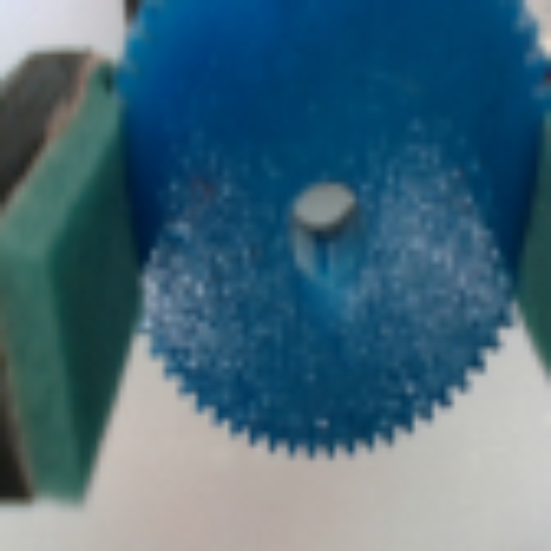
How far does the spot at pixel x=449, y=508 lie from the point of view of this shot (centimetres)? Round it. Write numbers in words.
Twenty-seven centimetres.
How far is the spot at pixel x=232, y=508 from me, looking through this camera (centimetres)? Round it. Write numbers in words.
Twenty-six centimetres.
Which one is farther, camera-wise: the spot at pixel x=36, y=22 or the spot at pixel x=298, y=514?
The spot at pixel x=298, y=514.
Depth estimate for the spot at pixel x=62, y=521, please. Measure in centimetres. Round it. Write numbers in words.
Twenty-six centimetres.
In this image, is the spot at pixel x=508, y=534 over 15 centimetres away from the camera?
Yes.
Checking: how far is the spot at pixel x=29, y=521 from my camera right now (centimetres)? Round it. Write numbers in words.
Twenty-six centimetres.
